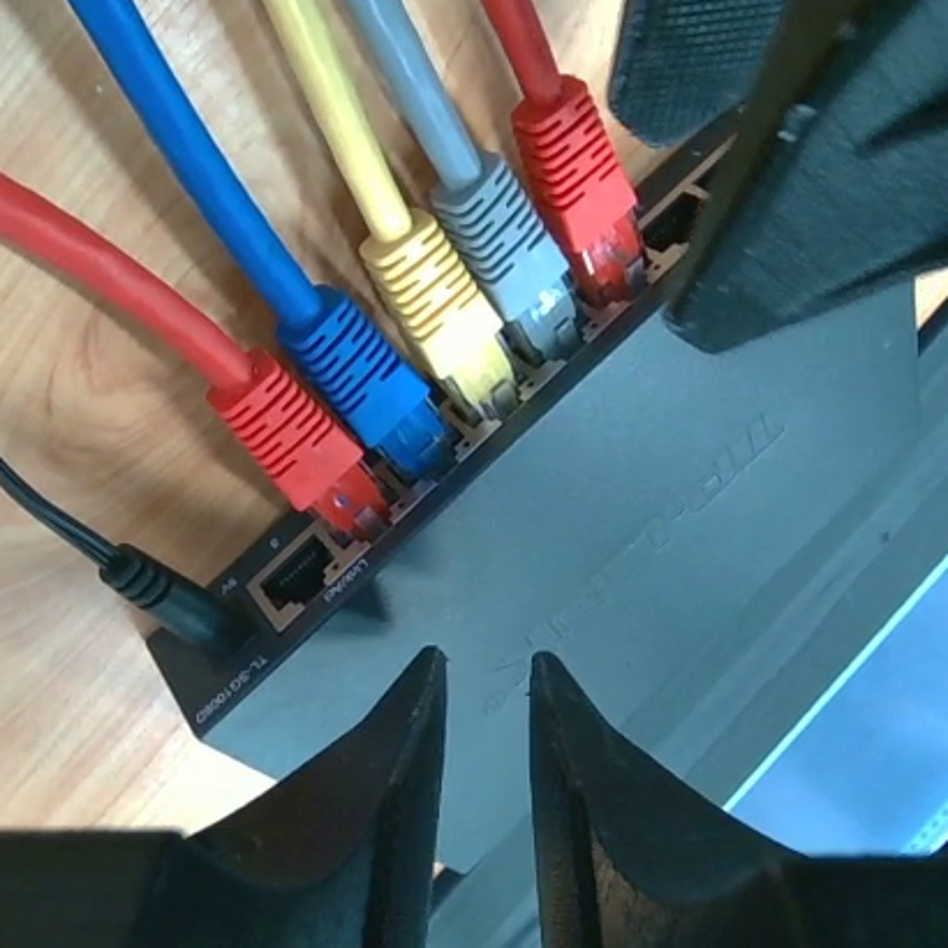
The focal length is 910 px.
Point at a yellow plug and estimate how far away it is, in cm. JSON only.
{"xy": [447, 317], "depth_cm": 13.4}
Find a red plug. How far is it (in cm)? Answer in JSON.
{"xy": [283, 426], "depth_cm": 12.8}
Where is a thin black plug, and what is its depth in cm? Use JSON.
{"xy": [206, 623], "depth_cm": 13.8}
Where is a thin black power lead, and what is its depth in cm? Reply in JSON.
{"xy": [144, 581], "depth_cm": 12.8}
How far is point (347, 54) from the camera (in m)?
0.120
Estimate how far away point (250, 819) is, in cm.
8.3
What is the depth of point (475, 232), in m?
0.127
